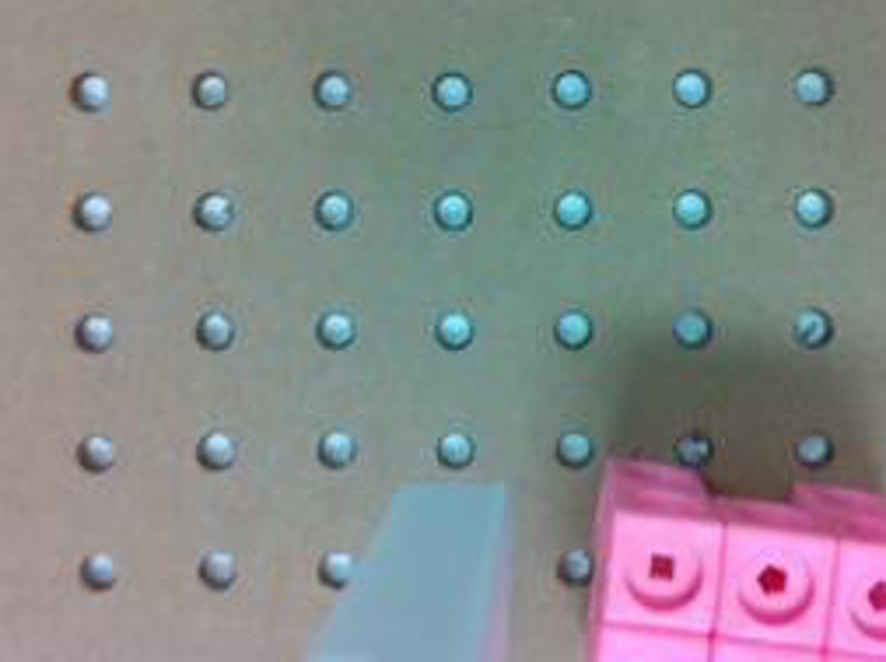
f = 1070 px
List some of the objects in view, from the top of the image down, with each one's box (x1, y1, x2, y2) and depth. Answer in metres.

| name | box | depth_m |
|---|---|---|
| pink plastic block | [588, 480, 725, 637] | 0.189 |
| pink plastic block | [714, 497, 837, 658] | 0.189 |

